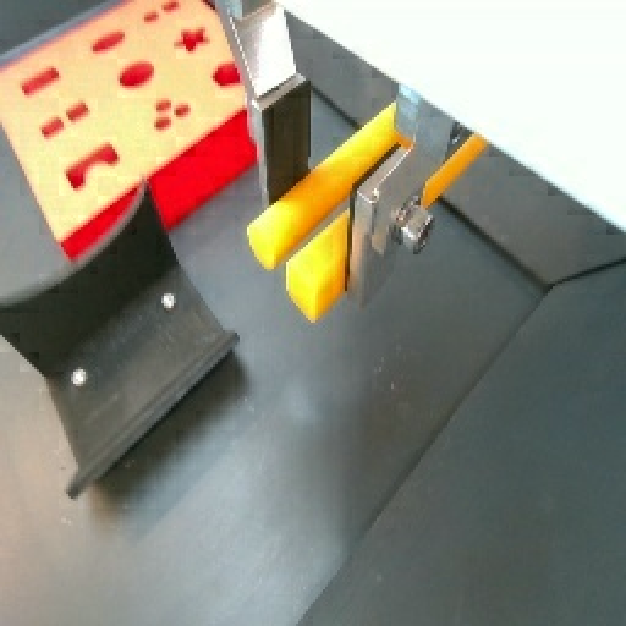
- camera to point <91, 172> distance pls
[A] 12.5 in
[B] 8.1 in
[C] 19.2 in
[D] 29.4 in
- [A]
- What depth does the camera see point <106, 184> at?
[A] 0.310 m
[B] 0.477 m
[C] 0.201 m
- [A]
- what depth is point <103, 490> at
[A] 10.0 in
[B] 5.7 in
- [A]
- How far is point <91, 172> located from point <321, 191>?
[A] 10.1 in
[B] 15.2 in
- [A]
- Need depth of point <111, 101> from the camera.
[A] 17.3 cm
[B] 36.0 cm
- [B]
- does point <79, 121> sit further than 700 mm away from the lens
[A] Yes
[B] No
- [B]
